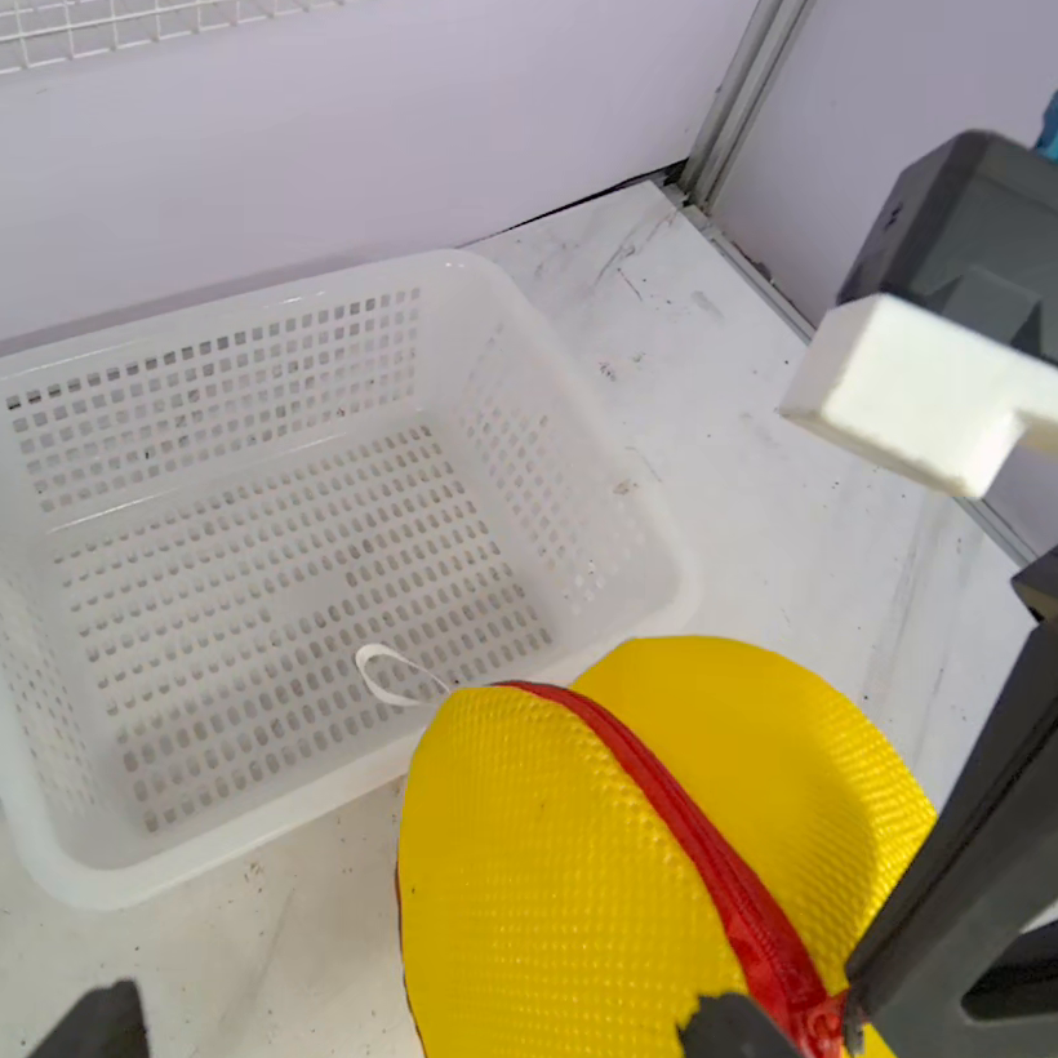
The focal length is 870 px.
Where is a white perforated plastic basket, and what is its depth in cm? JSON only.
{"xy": [230, 490], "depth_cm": 55.3}
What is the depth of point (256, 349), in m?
0.513
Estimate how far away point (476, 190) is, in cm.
67.3
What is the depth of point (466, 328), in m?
0.560
